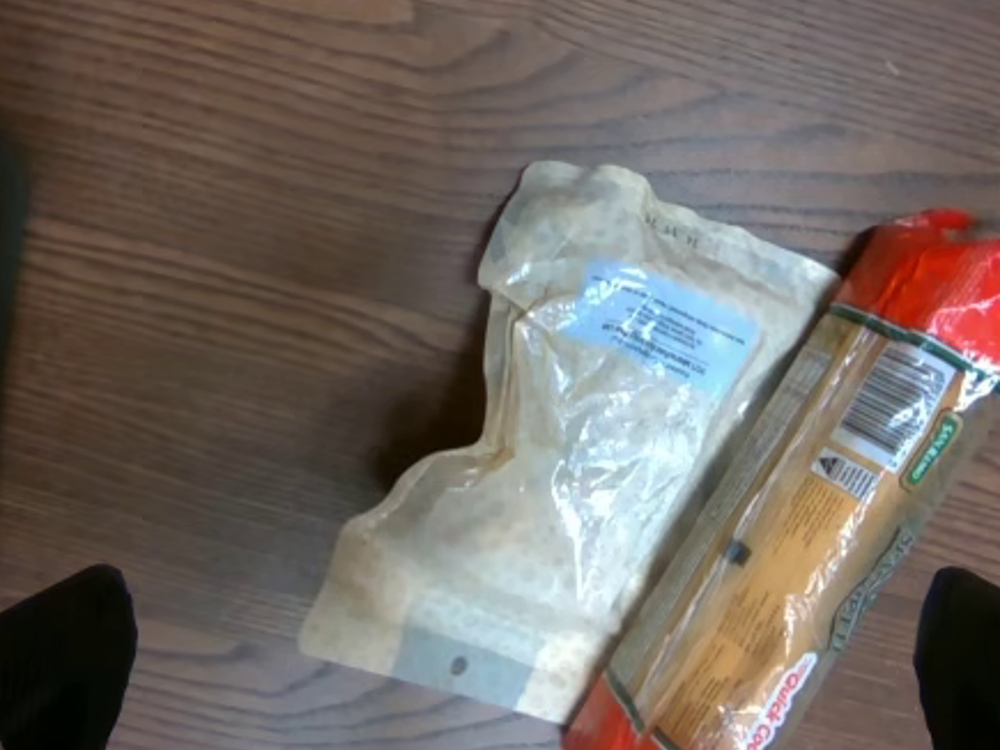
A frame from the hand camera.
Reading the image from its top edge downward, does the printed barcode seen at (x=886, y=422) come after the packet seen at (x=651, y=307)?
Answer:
yes
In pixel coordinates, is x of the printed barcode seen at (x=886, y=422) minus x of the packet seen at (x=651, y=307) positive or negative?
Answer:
positive
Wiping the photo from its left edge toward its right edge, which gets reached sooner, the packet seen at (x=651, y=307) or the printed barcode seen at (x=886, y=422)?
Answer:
the packet
